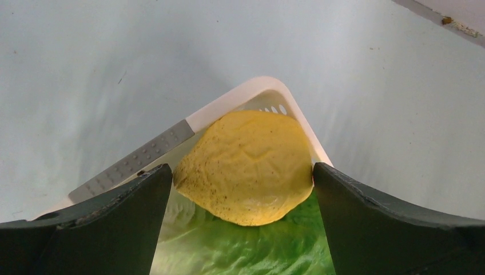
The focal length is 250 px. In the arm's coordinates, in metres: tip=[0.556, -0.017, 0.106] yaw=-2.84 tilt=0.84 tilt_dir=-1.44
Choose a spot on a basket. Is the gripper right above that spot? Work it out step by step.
Basket: pixel (252, 91)
Going straight down, the gripper lands at: (241, 169)
Error right in the image ≈ 0.008 m
Error up in the image ≈ 0.048 m
Image right, in the arm's axes = (cos(yaw), sin(yaw)) = (cos(-2.84), sin(-2.84)) = (-0.955, -0.297)
Image up, in the arm's axes = (-sin(yaw), cos(yaw)) = (0.297, -0.955)
Move = error right * image right + error up * image up = 0.008 * (-0.955, -0.297) + 0.048 * (0.297, -0.955) = (0.007, -0.048) m
Target = tip + move = (0.556, -0.017) + (0.007, -0.048) = (0.563, -0.065) m
Distance to move = sqrt(0.007^2 + (-0.048)^2) = 0.049 m
Lined up (within 0.02 m)? 0.049 >= 0.02, so no
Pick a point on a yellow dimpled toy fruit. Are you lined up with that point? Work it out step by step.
Yellow dimpled toy fruit: pixel (246, 161)
Going straight down, the gripper lands at: (241, 169)
Error right in the image ≈ -0.002 m
Error up in the image ≈ 0.008 m
Image right, in the arm's axes = (cos(yaw), sin(yaw)) = (cos(-2.84), sin(-2.84)) = (-0.955, -0.297)
Image up, in the arm's axes = (-sin(yaw), cos(yaw)) = (0.297, -0.955)
Move = error right * image right + error up * image up = -0.002 * (-0.955, -0.297) + 0.008 * (0.297, -0.955) = (0.004, -0.007) m
Target = tip + move = (0.556, -0.017) + (0.004, -0.007) = (0.560, -0.024) m
Distance to move = sqrt(0.004^2 + (-0.007)^2) = 0.008 m
Lined up (within 0.02 m)? 0.008 < 0.02, so yes
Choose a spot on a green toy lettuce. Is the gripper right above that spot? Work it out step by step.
Green toy lettuce: pixel (229, 252)
Going straight down, the gripper lands at: (241, 169)
Error right in the image ≈ -0.008 m
Error up in the image ≈ -0.050 m
Image right, in the arm's axes = (cos(yaw), sin(yaw)) = (cos(-2.84), sin(-2.84)) = (-0.955, -0.297)
Image up, in the arm's axes = (-sin(yaw), cos(yaw)) = (0.297, -0.955)
Move = error right * image right + error up * image up = -0.008 * (-0.955, -0.297) + (-0.050) * (0.297, -0.955) = (-0.007, 0.050) m
Target = tip + move = (0.556, -0.017) + (-0.007, 0.050) = (0.549, 0.033) m
Distance to move = sqrt((-0.007)^2 + 0.050^2) = 0.050 m
Lined up (within 0.02 m)? 0.050 >= 0.02, so no
